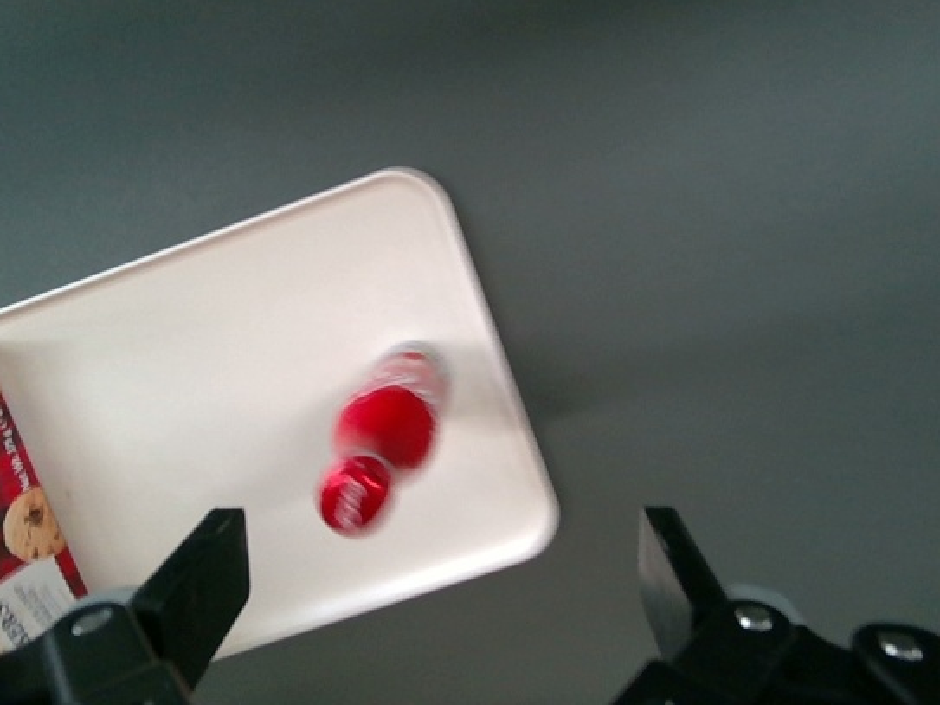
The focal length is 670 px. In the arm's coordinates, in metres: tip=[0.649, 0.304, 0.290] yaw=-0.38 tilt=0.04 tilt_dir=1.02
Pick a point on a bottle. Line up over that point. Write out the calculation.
Bottle: at (379, 442)
Going straight down, the gripper lands at: (464, 330)
Offset right in the picture: about -0.035 m
Offset up in the picture: about -0.028 m
Picture right, in the arm's axes = (cos(yaw), sin(yaw)) = (cos(-0.38), sin(-0.38)) = (0.929, -0.371)
Picture up, in the arm's axes = (-sin(yaw), cos(yaw)) = (0.371, 0.929)
Move = offset right * picture right + offset up * picture up = -0.035 * (0.929, -0.371) + (-0.028) * (0.371, 0.929) = (-0.043, -0.013) m
Goal = tip + move = (0.649, 0.304) + (-0.043, -0.013) = (0.606, 0.291) m
Distance to move = sqrt((-0.043)^2 + (-0.013)^2) = 0.045 m
Lined up already (within 0.02 m)? 0.045 >= 0.02, so no
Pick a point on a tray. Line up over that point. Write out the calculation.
Tray: at (177, 378)
Going straight down, the gripper lands at: (464, 330)
Offset right in the picture: about -0.194 m
Offset up in the picture: about -0.029 m
Picture right, in the arm's axes = (cos(yaw), sin(yaw)) = (cos(-0.38), sin(-0.38)) = (0.929, -0.371)
Picture up, in the arm's axes = (-sin(yaw), cos(yaw)) = (0.371, 0.929)
Move = offset right * picture right + offset up * picture up = -0.194 * (0.929, -0.371) + (-0.029) * (0.371, 0.929) = (-0.191, 0.045) m
Goal = tip + move = (0.649, 0.304) + (-0.191, 0.045) = (0.458, 0.349) m
Distance to move = sqrt((-0.191)^2 + 0.045^2) = 0.196 m
Lined up already (within 0.02 m)? 0.196 >= 0.02, so no
